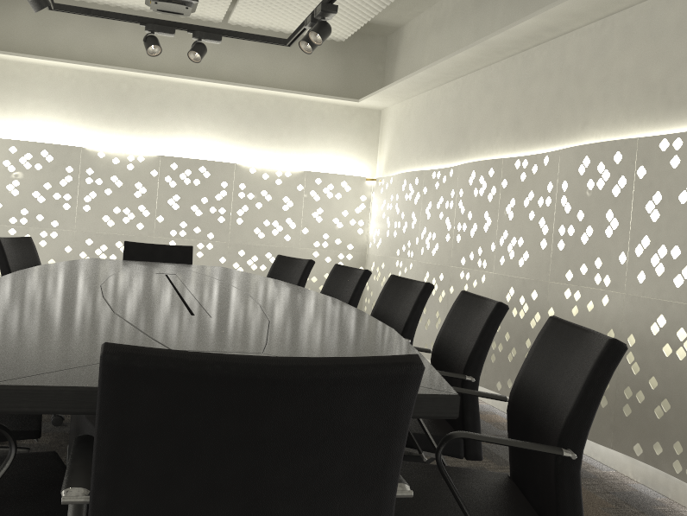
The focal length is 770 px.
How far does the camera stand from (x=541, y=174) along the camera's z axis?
3.91 meters

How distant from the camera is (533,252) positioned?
3.89m

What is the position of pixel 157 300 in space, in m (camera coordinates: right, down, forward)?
(-0.57, 0.13, 2.38)

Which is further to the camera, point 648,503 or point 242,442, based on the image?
point 648,503

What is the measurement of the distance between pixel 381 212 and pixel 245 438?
213 inches

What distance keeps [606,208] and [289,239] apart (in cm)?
347

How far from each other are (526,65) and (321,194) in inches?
101

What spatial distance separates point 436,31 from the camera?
5604mm

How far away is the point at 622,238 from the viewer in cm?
322

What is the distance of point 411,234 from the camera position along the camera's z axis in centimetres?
564

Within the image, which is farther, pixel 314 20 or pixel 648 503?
pixel 314 20

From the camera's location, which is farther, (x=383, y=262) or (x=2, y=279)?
(x=383, y=262)

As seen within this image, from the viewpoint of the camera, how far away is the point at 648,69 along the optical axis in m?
3.23

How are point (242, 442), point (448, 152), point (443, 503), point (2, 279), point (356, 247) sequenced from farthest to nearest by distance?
point (356, 247), point (448, 152), point (2, 279), point (443, 503), point (242, 442)

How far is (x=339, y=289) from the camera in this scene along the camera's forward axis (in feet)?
12.1

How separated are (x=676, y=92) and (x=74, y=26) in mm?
4691

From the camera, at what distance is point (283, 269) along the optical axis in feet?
14.4

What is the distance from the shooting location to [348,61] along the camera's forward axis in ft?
21.7

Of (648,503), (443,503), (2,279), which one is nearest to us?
(443,503)

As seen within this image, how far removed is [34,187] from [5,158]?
294 millimetres

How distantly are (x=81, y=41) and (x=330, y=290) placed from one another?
3549mm

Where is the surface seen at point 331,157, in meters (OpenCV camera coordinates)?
(-0.10, -0.87, 6.63)

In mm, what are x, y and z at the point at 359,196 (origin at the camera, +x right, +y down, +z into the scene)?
(138, -527, 6559)
